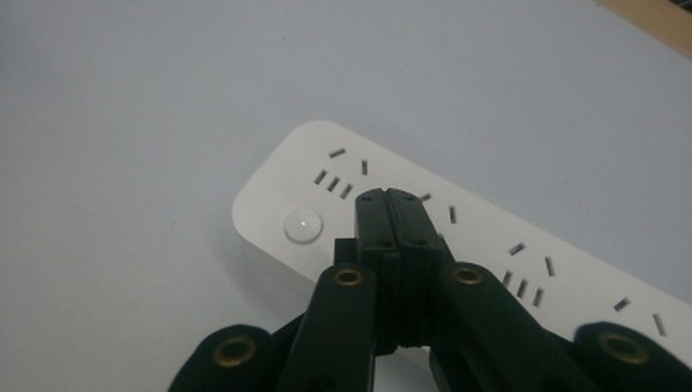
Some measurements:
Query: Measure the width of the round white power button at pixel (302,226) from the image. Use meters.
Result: about 0.014m
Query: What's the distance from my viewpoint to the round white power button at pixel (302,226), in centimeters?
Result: about 13.7cm
